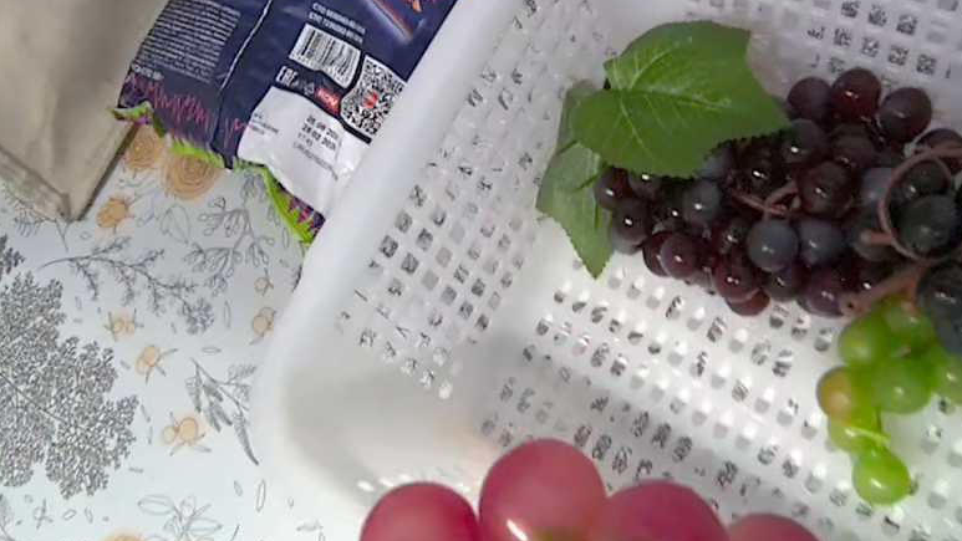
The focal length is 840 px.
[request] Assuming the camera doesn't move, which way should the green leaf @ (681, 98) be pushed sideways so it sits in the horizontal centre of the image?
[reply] left
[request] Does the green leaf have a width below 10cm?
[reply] Yes
